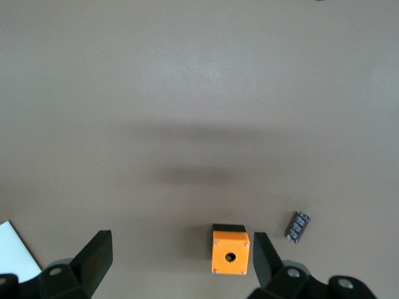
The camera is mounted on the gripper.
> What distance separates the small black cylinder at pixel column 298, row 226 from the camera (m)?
Roughly 0.511 meters from the viewpoint.
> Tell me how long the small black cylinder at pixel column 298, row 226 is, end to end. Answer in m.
It's about 0.066 meters long.
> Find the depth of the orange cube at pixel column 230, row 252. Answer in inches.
I'd say 19.0 inches.
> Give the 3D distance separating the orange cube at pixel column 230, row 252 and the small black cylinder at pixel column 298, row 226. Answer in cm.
Close to 15.8 centimeters.
